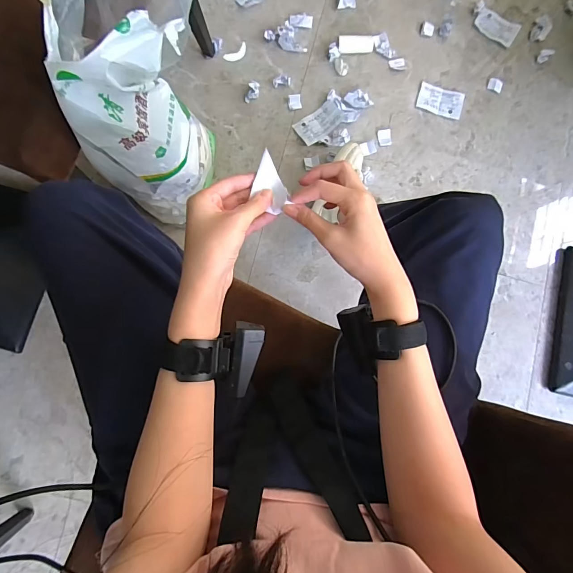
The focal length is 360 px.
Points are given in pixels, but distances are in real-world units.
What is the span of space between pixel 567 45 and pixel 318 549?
1474 millimetres

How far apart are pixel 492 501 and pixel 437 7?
1.234 meters

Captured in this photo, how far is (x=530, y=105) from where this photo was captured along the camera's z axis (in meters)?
1.037

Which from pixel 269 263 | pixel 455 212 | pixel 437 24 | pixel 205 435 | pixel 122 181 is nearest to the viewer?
pixel 205 435

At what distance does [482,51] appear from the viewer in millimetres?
1031

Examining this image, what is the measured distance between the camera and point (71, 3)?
0.430 metres

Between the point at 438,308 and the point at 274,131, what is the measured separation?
2.449 feet

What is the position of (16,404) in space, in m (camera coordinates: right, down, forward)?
(-0.619, 0.270, 0.817)

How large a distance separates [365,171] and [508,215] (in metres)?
0.433

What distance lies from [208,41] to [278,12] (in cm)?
23.0

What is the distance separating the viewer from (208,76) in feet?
3.231

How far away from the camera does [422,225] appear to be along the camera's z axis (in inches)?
19.83

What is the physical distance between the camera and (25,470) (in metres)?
0.797

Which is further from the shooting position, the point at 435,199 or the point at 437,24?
the point at 437,24

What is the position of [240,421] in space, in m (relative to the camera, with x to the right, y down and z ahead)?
(-0.049, 0.145, 0.383)

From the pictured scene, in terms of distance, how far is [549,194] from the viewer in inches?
40.06

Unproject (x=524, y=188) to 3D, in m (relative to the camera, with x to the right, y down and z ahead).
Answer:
(0.672, -0.277, 1.009)

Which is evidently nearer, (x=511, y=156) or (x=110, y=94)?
(x=110, y=94)

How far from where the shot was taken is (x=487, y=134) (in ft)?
3.325

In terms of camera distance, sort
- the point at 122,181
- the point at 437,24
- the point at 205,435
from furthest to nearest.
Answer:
the point at 437,24
the point at 122,181
the point at 205,435

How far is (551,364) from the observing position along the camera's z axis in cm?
94.4

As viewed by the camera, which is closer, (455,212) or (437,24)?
(455,212)

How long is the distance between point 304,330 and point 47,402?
2.335 feet
